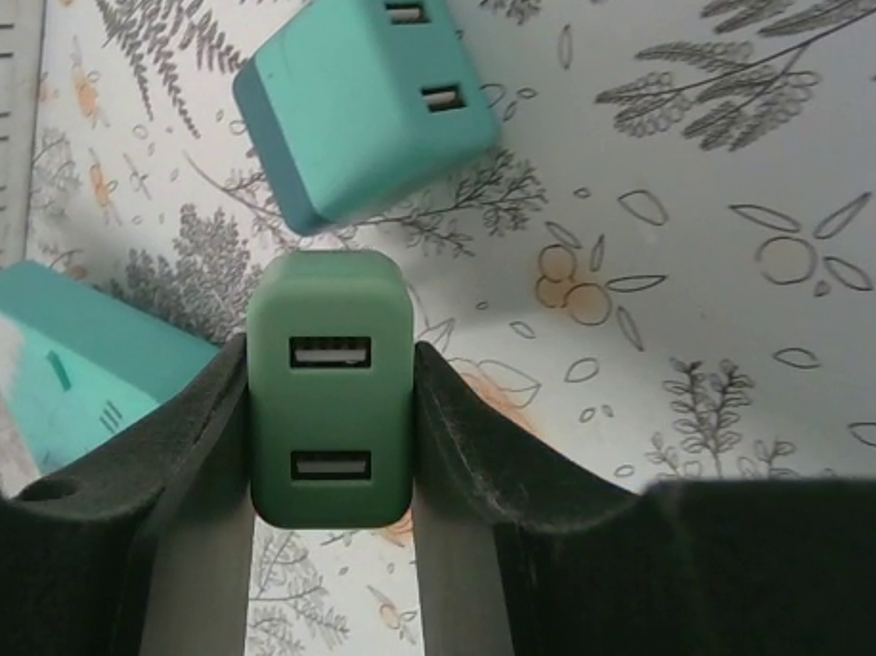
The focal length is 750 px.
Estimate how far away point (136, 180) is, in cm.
27.2
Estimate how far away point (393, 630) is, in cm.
7.5
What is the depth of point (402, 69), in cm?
13.6
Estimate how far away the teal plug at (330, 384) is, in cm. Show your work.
True size ~ 4.4 cm
Opposite edges: (330, 251), (330, 526)
Size in the image = 526 - 251 = 275 px
Distance from the camera = focal length * true size / size in the image = 750 * 4.4 / 275 = 12.0 cm
